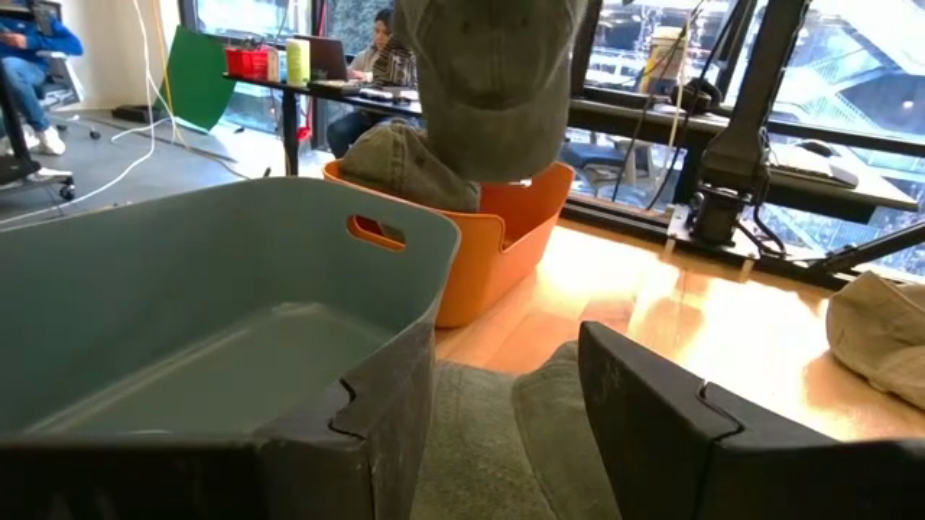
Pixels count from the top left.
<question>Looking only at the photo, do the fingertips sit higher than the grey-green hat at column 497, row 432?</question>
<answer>yes</answer>
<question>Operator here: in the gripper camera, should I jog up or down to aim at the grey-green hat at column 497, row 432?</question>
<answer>down</answer>
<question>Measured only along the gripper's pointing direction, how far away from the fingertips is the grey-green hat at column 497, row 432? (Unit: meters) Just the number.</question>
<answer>0.100</answer>
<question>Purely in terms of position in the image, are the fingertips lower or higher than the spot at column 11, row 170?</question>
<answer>lower</answer>
